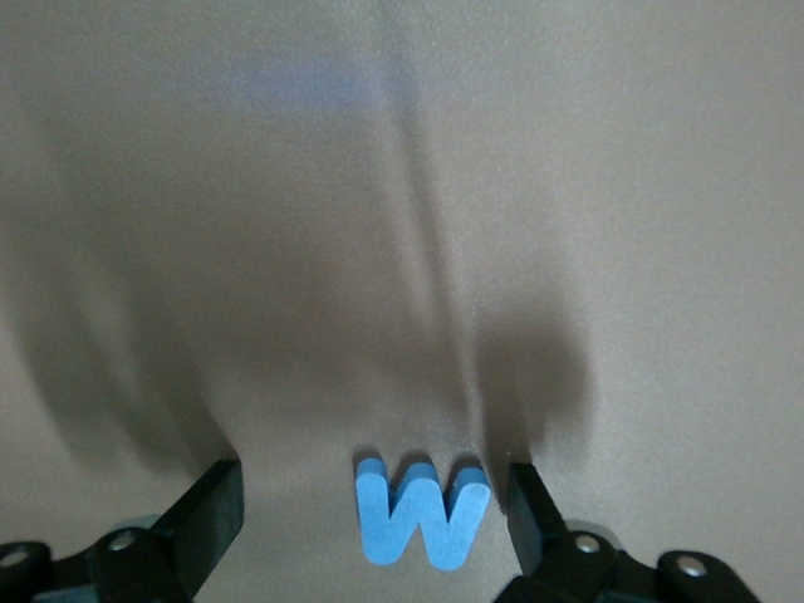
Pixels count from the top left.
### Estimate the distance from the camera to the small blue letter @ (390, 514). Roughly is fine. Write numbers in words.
six inches

